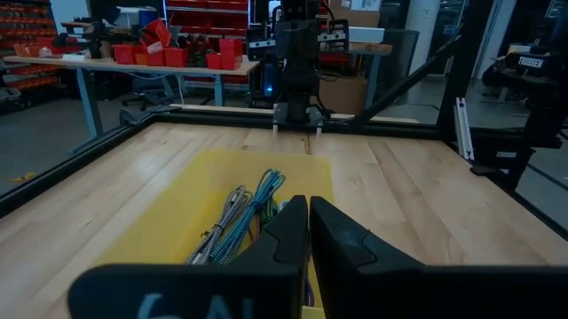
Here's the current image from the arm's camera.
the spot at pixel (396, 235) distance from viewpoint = 14.5 in.
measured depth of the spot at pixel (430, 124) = 29.6 in.
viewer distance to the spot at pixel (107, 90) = 148.5 in.
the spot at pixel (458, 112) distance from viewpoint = 25.9 in.
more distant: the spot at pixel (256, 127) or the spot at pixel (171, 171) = The spot at pixel (256, 127).
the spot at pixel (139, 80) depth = 133.7 in.
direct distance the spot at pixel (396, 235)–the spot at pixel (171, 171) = 14.5 in.
